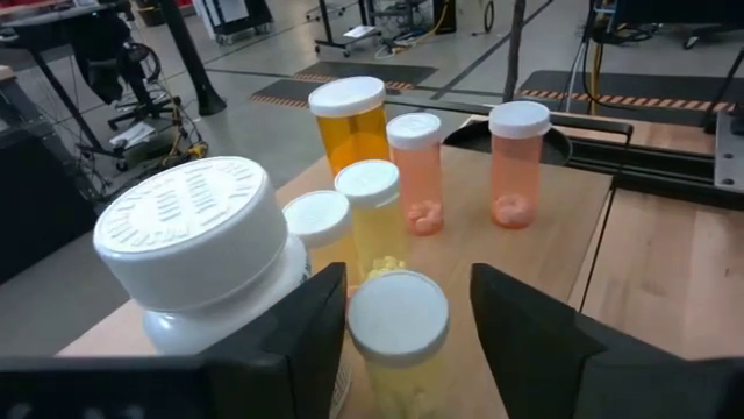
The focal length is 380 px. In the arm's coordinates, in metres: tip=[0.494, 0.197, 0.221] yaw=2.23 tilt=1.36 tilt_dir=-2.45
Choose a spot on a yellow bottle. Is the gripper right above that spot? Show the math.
Yellow bottle: at (399, 324)
Spot straight below the gripper: (410, 278)
Error right in the picture ≈ -0.003 m
Error up in the picture ≈ -0.019 m
Picture right, in the arm's axes = (cos(yaw), sin(yaw)) = (cos(2.23), sin(2.23)) = (-0.612, 0.790)
Picture up, in the arm's axes = (-sin(yaw), cos(yaw)) = (-0.790, -0.612)
Move = error right × picture right + error up × picture up = -0.003 × (-0.612, 0.790) + (-0.019) × (-0.790, -0.612) = (0.017, 0.009) m
New position = tip + move = (0.494, 0.197) + (0.017, 0.009) = (0.511, 0.206) m
Length of the move = √(0.017² + 0.009²) = 0.019 m
Lined up (within 0.02 m)? 0.019 < 0.02, so yes
